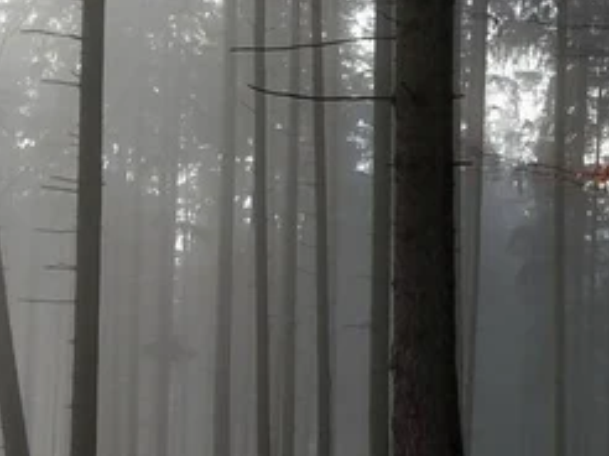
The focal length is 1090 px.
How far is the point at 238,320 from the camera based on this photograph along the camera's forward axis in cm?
3655

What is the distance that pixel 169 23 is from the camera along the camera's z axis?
28.7 meters

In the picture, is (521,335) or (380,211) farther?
(521,335)

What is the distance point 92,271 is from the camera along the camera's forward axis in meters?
13.1

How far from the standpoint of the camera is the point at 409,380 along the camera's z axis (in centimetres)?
787

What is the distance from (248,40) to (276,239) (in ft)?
29.9

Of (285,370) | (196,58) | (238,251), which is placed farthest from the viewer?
(238,251)

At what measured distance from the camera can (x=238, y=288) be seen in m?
36.3

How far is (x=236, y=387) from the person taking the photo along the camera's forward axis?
39.9 metres

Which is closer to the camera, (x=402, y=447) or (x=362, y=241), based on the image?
(x=402, y=447)

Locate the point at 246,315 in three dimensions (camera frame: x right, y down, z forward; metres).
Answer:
(-1.90, 2.92, 36.56)

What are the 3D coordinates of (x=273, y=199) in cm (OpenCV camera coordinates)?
(-86, -82, 3124)

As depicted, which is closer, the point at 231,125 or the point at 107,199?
the point at 231,125

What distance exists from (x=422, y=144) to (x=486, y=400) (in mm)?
36391

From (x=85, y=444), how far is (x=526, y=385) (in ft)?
94.4

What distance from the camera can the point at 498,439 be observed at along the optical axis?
1681 inches

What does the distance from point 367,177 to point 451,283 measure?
2744 cm

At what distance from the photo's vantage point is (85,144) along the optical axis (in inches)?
521

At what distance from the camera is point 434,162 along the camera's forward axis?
26.1 feet

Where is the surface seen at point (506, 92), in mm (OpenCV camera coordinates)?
(5395, -3608, 28590)

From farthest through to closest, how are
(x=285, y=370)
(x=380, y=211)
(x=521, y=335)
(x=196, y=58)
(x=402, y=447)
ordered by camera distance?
(x=521, y=335) → (x=196, y=58) → (x=285, y=370) → (x=380, y=211) → (x=402, y=447)

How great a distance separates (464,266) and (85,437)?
472 inches

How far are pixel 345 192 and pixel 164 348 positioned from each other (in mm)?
9161
